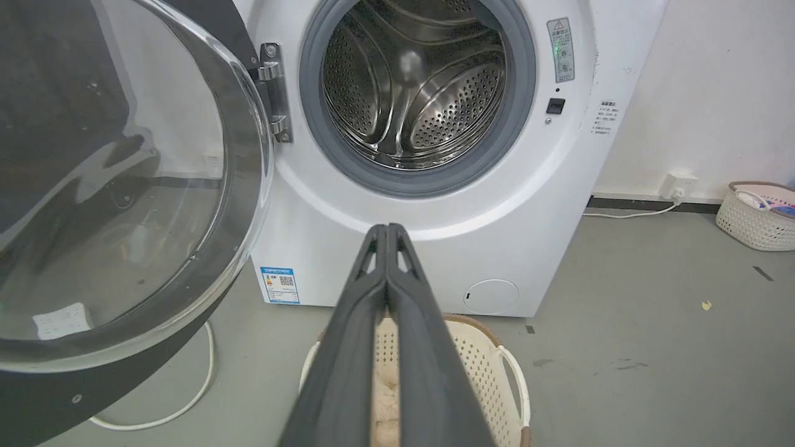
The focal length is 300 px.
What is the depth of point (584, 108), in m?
0.428
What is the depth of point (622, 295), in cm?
77.4
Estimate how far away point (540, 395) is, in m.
0.563
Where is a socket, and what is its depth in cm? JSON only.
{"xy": [680, 180], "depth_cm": 101.2}
